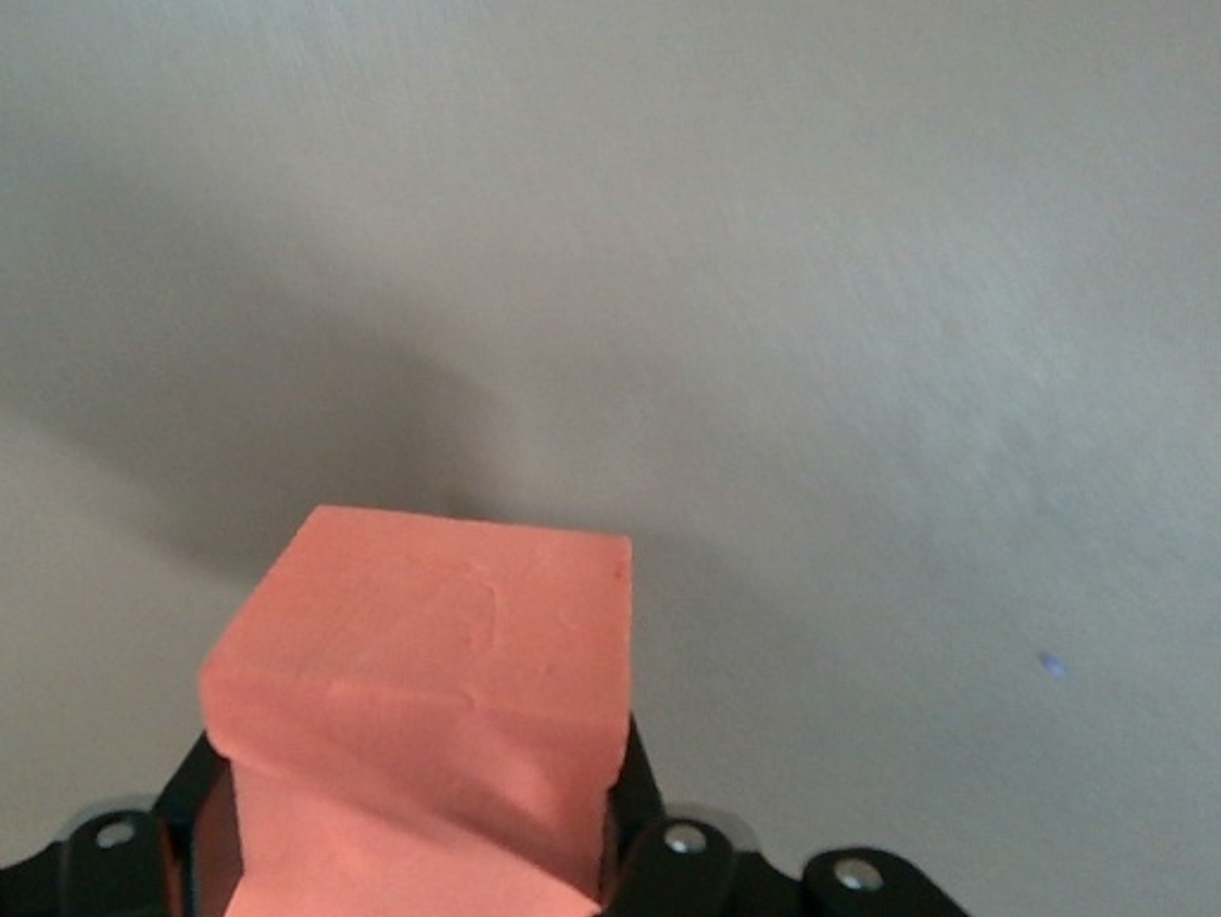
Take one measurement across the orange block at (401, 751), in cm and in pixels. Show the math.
Physical size ≈ 5.9 cm
Edge pixels: (218, 747), (622, 756)
Apparent size = sqrt((622 - 218)^2 + (756 - 747)^2) = 404 px
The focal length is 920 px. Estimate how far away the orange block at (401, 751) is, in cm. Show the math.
Depth = focal length * physical size / apparent size = 920 * 5.9 / 404 = 13.4 cm
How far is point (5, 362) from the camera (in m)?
0.237
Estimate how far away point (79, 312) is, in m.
0.232
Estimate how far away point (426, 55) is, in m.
0.209
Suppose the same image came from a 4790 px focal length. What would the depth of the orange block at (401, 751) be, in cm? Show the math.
Depth = focal length * physical size / apparent size = 4790 * 5.9 / 404 = 70.0 cm
